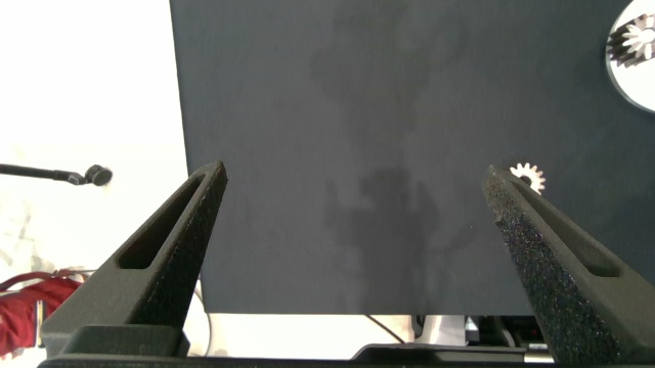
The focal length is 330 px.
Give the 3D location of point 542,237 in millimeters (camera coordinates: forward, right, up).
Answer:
(89, 58, -15)

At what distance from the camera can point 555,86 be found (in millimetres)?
361

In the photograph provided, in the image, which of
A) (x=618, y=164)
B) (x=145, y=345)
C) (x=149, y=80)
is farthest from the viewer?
(x=149, y=80)

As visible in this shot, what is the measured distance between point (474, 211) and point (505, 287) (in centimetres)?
9.7

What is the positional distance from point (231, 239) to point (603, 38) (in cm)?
48.9

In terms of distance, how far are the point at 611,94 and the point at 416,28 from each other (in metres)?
0.221

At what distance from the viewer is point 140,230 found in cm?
8.5

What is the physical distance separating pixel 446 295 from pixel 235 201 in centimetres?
29.1

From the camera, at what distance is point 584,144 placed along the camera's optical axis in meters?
0.360

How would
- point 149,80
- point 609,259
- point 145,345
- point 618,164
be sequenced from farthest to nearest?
point 149,80
point 618,164
point 609,259
point 145,345

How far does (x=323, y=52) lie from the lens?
40.3 centimetres

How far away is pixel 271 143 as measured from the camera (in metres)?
0.425

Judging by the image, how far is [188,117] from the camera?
0.442m

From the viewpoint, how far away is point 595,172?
361 millimetres

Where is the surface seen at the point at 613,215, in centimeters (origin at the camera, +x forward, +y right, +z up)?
(36.0, 31.4, -3.5)

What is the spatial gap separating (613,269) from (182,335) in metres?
0.101

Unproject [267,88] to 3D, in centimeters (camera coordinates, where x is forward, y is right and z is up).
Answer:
(41.9, -7.5, 12.0)

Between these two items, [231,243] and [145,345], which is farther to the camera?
[231,243]

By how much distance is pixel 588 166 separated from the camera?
36.1 cm

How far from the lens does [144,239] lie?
84 mm

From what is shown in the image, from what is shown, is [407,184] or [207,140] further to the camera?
[207,140]

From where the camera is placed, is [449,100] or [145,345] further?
[449,100]

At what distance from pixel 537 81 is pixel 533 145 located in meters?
0.071
